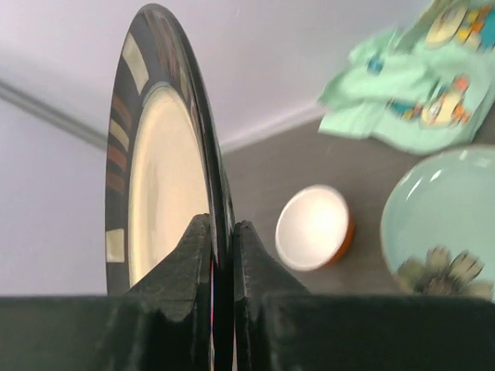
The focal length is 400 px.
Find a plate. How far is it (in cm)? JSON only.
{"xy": [479, 224], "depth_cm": 44.5}
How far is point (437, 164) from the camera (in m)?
0.493
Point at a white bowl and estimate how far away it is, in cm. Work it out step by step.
Location: (315, 227)
Endpoints: (300, 191), (324, 264)
Span in the image = sqrt((324 - 300)**2 + (264 - 191)**2) = 77 px
Actual span ~ 11.0 cm
Depth = focal length * actual span / span in the image = 400 * 11.0 / 77 = 57.1 cm
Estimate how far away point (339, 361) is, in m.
0.031
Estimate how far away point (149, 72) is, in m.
0.201
